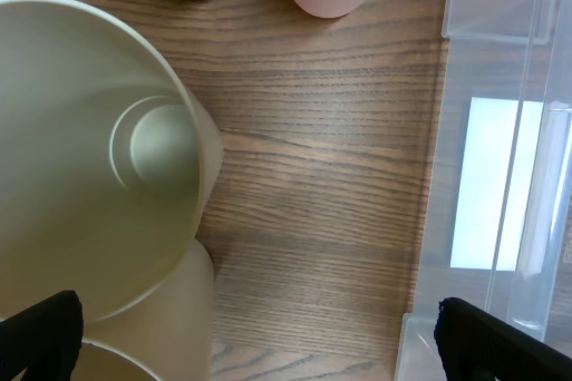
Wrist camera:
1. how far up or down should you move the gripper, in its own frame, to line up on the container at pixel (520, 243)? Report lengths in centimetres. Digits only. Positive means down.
+8.5
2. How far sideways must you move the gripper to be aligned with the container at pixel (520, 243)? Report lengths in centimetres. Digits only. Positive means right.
+19.2
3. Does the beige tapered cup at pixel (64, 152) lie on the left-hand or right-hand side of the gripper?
left
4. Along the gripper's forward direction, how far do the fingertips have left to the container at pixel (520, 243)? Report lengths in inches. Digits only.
5.8
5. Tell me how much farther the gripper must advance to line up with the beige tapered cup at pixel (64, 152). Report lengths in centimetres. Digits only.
10.1
